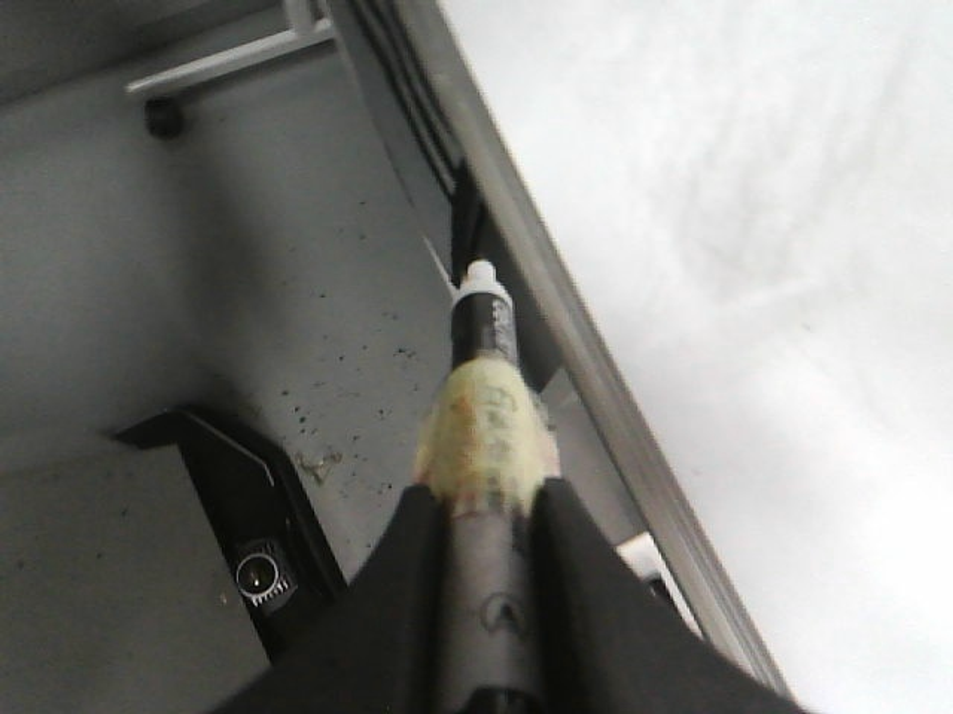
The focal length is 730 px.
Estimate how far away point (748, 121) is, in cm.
23.3
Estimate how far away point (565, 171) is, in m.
0.281
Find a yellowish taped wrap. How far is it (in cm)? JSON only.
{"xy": [487, 454], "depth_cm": 11.6}
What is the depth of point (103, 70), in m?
1.202
